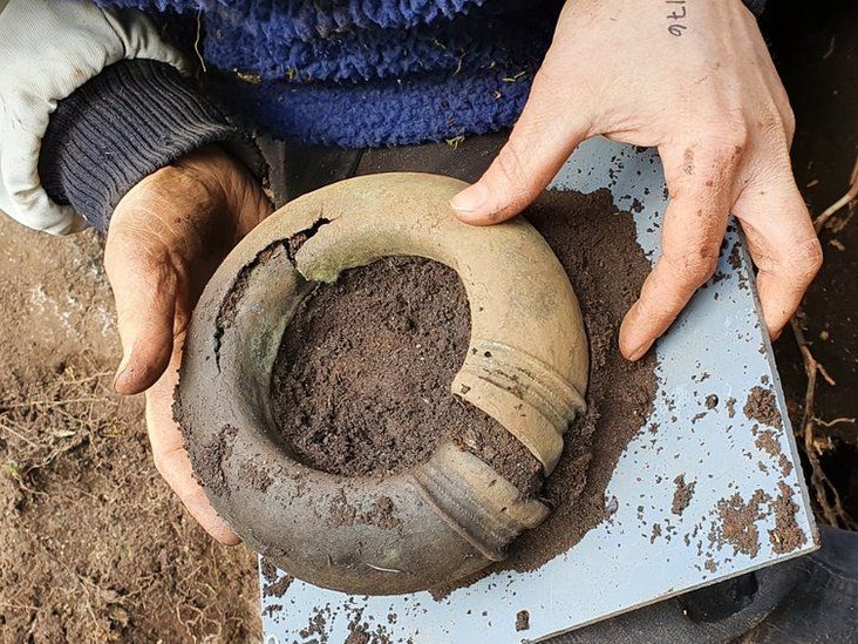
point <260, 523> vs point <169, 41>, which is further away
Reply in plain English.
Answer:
Comparing point <260, 523> with point <169, 41>, the object at greater depth is point <169, 41>.
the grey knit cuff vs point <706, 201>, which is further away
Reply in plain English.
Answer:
Comparing the grey knit cuff with point <706, 201>, the object at greater depth is the grey knit cuff.
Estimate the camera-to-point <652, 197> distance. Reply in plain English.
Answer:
Seen from the camera, point <652, 197> lies at a depth of 49.2 centimetres.
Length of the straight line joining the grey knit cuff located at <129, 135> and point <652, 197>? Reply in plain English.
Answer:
A string stretched from the grey knit cuff located at <129, 135> to point <652, 197> would measure 21.7 centimetres.
